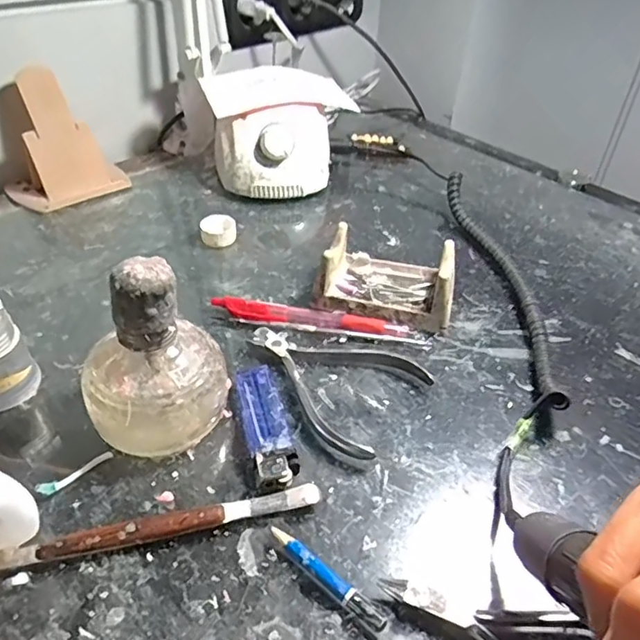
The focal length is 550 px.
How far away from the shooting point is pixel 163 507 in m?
0.28

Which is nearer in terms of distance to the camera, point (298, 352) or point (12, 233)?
point (298, 352)

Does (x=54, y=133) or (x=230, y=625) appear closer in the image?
(x=230, y=625)

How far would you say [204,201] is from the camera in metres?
0.52

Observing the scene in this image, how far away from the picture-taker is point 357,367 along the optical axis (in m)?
0.36

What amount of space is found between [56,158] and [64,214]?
2.10 inches

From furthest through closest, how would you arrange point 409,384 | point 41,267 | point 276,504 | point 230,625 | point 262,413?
point 41,267 > point 409,384 > point 262,413 > point 276,504 > point 230,625

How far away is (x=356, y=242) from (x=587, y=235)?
0.21m

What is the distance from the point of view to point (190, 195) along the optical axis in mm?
523

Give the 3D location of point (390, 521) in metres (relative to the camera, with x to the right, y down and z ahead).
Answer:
(0.036, 0.102, 0.279)

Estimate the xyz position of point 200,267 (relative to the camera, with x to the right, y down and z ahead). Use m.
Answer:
(-0.095, -0.042, 0.436)

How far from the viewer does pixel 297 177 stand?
1.656ft

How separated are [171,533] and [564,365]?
267 mm

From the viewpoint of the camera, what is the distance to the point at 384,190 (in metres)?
0.55

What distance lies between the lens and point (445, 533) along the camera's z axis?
0.905 feet

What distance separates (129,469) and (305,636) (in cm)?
12.5

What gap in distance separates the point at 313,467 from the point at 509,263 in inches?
9.45

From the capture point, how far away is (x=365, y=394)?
0.34 m

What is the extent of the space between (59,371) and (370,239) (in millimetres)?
268

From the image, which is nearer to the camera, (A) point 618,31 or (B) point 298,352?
(B) point 298,352

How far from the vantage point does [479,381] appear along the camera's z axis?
355 millimetres

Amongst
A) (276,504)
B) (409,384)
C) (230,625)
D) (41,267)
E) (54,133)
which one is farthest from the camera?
(54,133)

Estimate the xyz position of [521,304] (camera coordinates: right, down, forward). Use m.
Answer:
(0.149, -0.012, 0.404)
